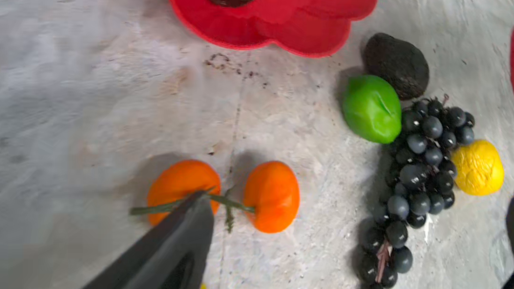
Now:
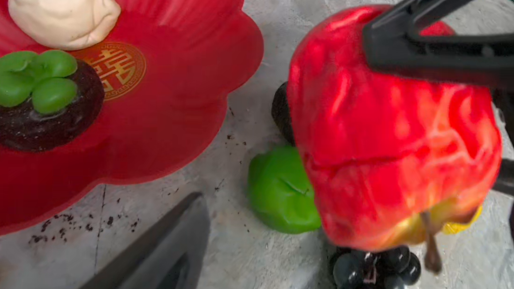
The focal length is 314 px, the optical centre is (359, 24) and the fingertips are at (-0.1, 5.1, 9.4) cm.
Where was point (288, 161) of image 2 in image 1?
[383, 86]
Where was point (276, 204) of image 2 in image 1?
[369, 112]
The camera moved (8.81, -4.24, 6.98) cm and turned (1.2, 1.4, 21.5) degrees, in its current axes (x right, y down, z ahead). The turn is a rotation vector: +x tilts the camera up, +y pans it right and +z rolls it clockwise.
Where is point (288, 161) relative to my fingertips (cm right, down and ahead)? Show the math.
Match in image 1: (383, 86)
Lens distortion: small
With the camera's turn undone = (383, 86) rotated by (-1.2, -1.4, -21.5) degrees = (398, 81)
Parallax in x = 398 - 288 = 110 px
Pixels from centre = 398 - 359 = 39 px
Depth = (focal length × move right - pixels from centre × move ahead) / parallax = (314 × 8.81 - 39 × 6.98) / 110 = (2766.34 - 272.22) / 110 = 2494.12 / 110 = 22.7 cm
Right of the camera ≈ -5.1 cm
Down from the camera ≈ 9.3 cm
Offset = (right, down, depth) - fingertips = (-5.1, 9.3, 22.7) - (-0.1, 5.1, 9.4) = (-5.0, 4.2, 13.3) cm
Between the fingers? no
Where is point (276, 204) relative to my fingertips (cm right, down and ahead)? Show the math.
Match in image 1: (369, 112)
Lens distortion: small
With the camera's turn undone = (369, 112) rotated by (-1.2, -1.4, -21.5) degrees = (394, 110)
Parallax in x = 394 - 276 = 118 px
Pixels from centre = 394 - 359 = 35 px
Depth = (focal length × move right - pixels from centre × move ahead) / parallax = (314 × 8.81 - 35 × 6.98) / 118 = (2766.34 - 244.3) / 118 = 2522.04 / 118 = 21.4 cm
Right of the camera ≈ -5.7 cm
Down from the camera ≈ 11.5 cm
Offset = (right, down, depth) - fingertips = (-5.7, 11.5, 21.4) - (-0.1, 5.1, 9.4) = (-5.6, 6.4, 12.0) cm
Between the fingers? no
